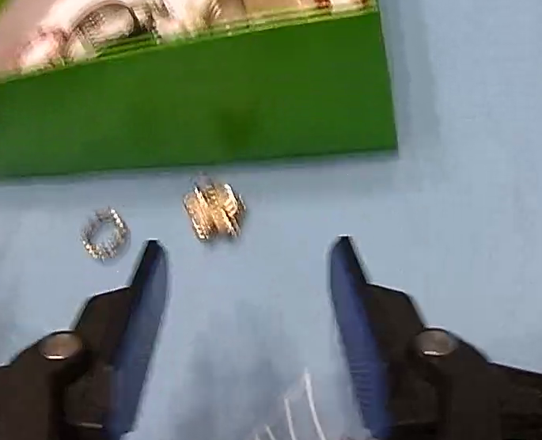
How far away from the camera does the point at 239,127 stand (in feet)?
0.614

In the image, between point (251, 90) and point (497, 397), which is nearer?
point (497, 397)

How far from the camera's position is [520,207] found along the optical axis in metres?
0.166

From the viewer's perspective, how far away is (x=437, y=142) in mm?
191

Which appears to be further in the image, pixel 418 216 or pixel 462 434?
pixel 418 216

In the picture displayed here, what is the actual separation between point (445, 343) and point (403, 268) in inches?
3.42

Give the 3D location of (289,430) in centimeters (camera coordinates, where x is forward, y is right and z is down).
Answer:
(15.0, 0.6, 7.0)

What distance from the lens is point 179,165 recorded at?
21.4 cm

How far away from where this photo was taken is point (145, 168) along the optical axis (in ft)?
0.739

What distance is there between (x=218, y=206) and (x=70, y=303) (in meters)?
0.080

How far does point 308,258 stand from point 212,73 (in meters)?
0.076

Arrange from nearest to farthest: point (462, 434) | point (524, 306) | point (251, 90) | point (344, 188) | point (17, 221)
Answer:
1. point (462, 434)
2. point (524, 306)
3. point (251, 90)
4. point (344, 188)
5. point (17, 221)

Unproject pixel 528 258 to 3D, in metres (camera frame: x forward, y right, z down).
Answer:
(0.155, 0.091, 0.017)

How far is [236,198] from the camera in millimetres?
194

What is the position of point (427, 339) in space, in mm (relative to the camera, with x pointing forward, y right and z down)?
(84, 28, 23)

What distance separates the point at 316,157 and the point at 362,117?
3.3 centimetres

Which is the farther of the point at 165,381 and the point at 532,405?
the point at 165,381

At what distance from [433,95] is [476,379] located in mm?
157

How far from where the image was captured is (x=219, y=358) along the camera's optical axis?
17.0 centimetres

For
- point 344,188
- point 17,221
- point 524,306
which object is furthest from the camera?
point 17,221

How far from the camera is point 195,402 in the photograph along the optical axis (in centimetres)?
16.3

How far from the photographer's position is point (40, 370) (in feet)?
0.239

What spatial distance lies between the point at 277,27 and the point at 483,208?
100mm
